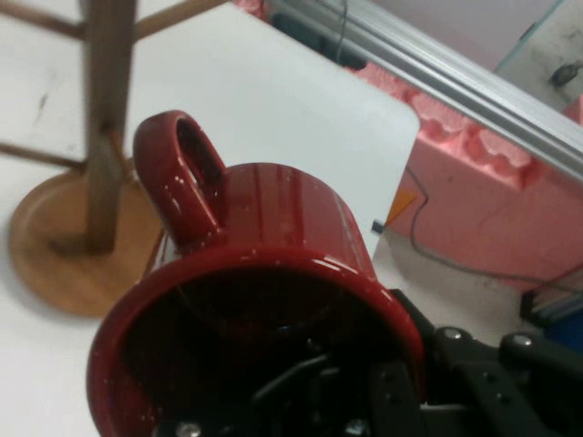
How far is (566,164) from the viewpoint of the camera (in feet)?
3.256

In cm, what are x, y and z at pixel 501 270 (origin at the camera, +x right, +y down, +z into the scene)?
(52.3, 13.2, 138.5)

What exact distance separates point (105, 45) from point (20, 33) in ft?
1.335

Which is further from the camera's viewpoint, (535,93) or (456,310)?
(535,93)

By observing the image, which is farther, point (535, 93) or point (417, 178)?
point (535, 93)

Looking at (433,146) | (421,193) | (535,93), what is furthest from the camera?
(535,93)

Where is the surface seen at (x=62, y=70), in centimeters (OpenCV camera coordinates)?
(-24.5, -15.7, 59.3)

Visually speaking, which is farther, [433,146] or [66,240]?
[433,146]

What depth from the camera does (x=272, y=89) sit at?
2.242 ft

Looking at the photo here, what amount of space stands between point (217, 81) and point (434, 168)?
2.118 feet

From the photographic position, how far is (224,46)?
688 millimetres

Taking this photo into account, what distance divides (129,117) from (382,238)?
0.889 metres

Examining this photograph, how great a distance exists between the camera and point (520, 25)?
1.053 metres

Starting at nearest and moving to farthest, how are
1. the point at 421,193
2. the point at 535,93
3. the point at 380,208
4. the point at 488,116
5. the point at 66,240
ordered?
1. the point at 66,240
2. the point at 380,208
3. the point at 488,116
4. the point at 421,193
5. the point at 535,93

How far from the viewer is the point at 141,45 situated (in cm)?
64.5

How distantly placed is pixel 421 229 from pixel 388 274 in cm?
14.2

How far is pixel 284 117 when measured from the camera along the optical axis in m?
0.669

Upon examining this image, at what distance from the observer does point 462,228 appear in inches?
51.12

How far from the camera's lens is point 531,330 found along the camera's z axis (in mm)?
1397

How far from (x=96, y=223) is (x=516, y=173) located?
36.88 inches

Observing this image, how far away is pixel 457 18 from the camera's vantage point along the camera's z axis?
107.5 centimetres

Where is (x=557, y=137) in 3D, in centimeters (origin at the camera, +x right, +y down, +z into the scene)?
(45.7, -13.9, 95.6)

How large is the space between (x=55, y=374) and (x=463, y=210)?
0.998 meters
